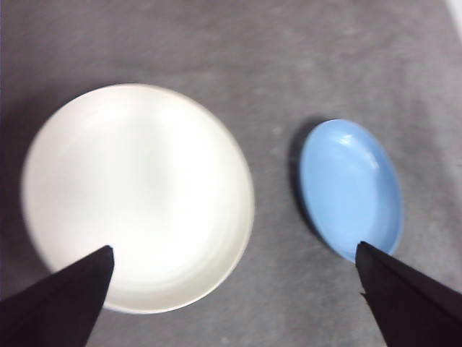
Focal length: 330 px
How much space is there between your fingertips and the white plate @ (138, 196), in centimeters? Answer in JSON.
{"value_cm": 20.4}
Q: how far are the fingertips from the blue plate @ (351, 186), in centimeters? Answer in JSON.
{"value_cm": 37.9}
